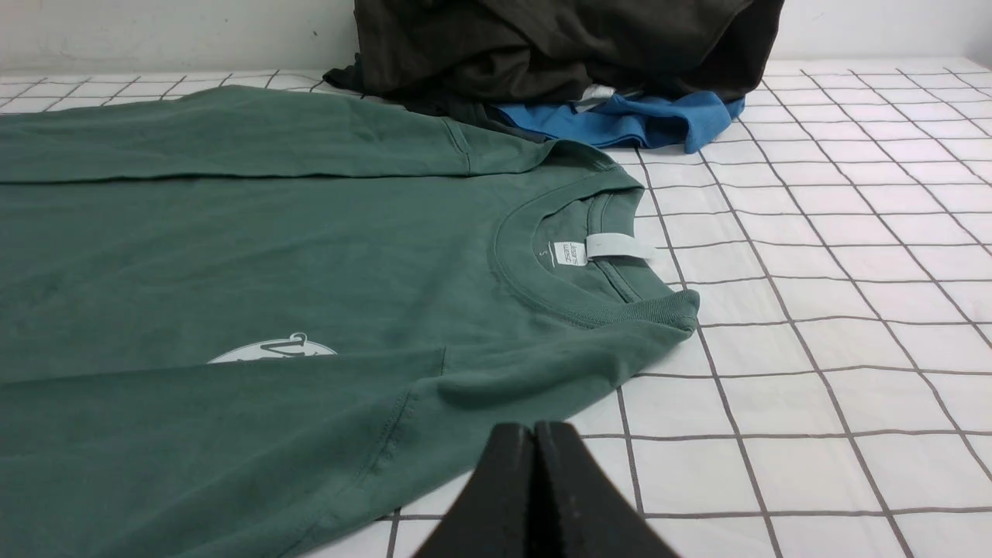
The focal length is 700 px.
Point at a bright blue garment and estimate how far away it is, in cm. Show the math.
Pixel: (649, 121)
Endpoints: (520, 128), (731, 120)
Size in the image = √((731 - 520)² + (128 - 120)²) = 211 px
Real size ≈ 16.8 cm
Depth = focal length × real size / size in the image = 700 × 16.8 / 211 = 55.7 cm
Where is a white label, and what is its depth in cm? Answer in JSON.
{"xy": [570, 250], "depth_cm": 43.6}
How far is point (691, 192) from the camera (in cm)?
50.2
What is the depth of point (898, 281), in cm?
41.1
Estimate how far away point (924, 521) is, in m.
0.275
